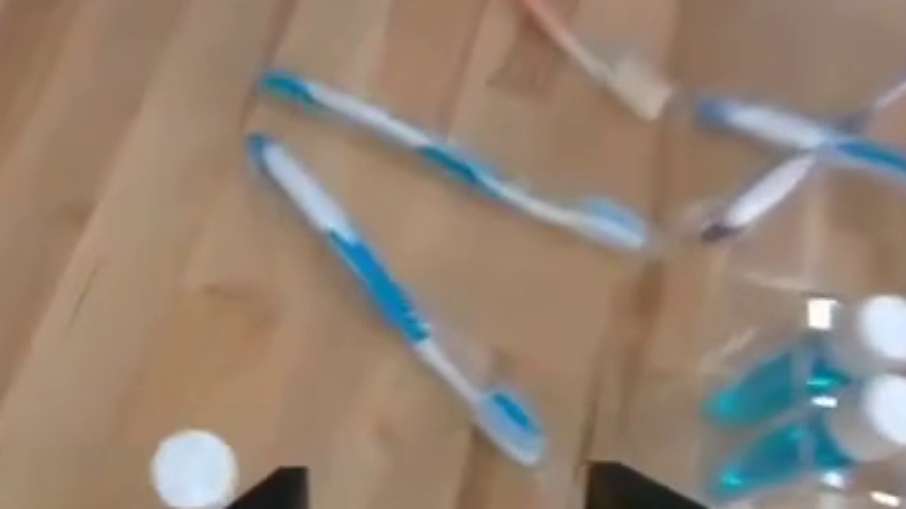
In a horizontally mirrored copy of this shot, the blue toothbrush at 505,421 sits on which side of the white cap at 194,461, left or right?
left
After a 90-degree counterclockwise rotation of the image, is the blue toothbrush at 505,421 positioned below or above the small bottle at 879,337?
below
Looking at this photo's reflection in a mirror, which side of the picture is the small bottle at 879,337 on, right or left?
left
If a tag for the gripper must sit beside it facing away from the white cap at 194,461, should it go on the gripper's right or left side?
right
